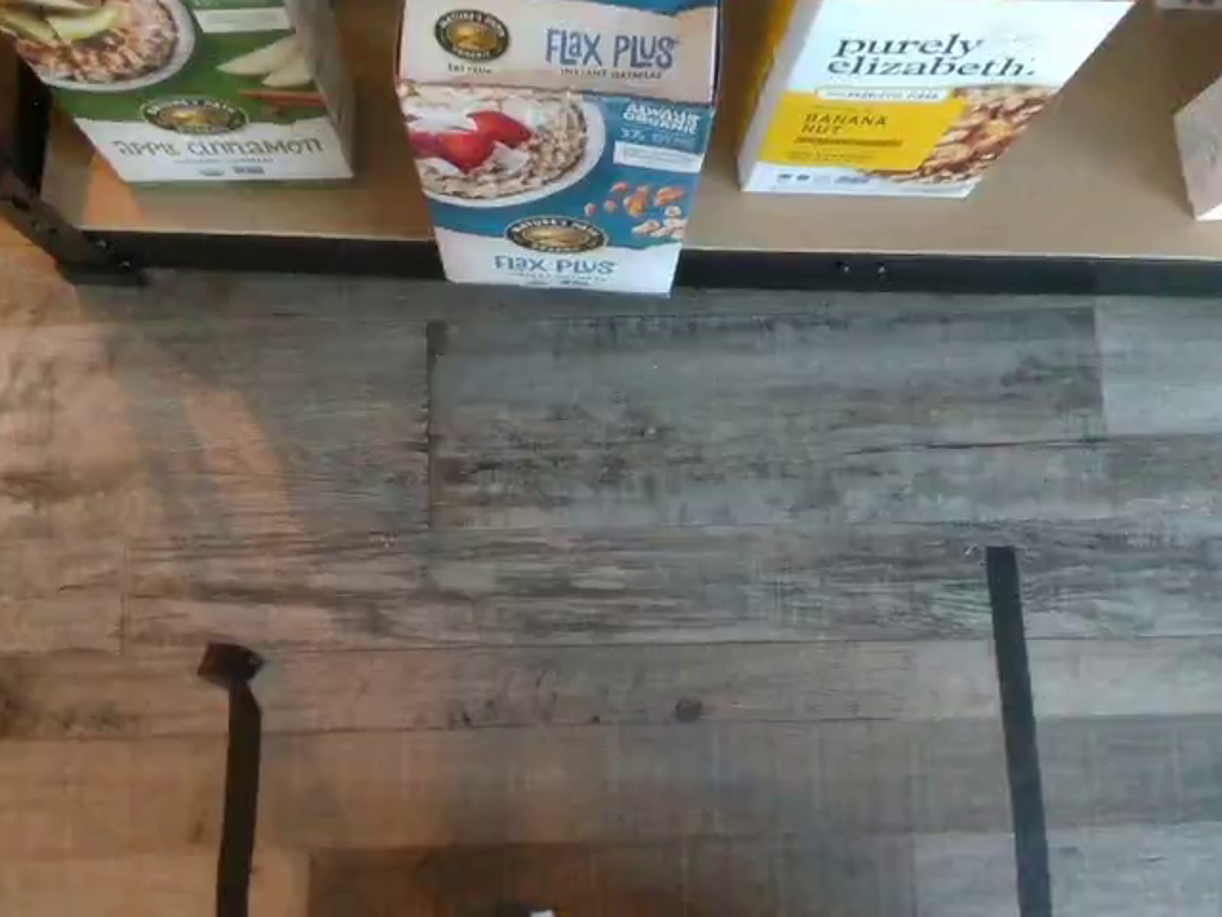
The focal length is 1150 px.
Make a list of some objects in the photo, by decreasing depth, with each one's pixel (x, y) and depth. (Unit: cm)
black tape strip: [1003, 575]; 71.4 cm
black tape strip: [230, 667]; 68.6 cm
wooden shelf: [1096, 176]; 68.0 cm
white yellow cereal box: [919, 98]; 54.5 cm
green oatmeal box: [167, 90]; 54.3 cm
blue oatmeal box: [554, 142]; 48.9 cm

